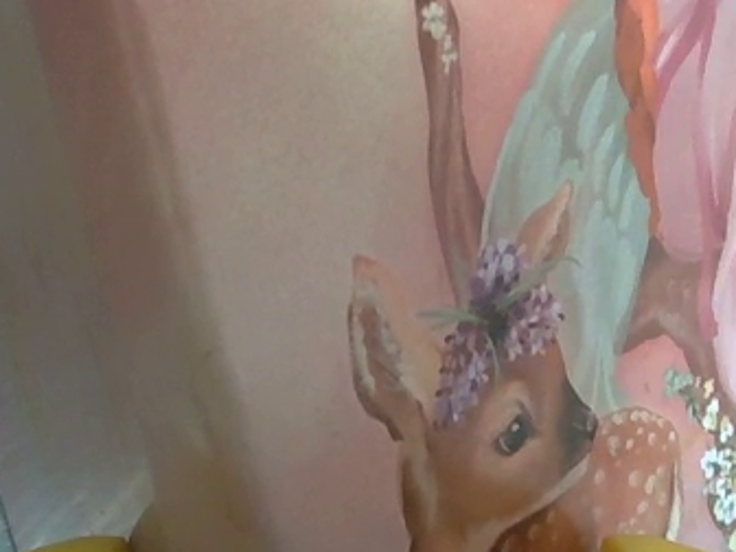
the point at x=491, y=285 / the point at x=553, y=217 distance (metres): 0.010
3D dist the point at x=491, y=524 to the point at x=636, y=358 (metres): 0.027
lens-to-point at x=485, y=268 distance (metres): 0.077
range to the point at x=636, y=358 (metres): 0.094
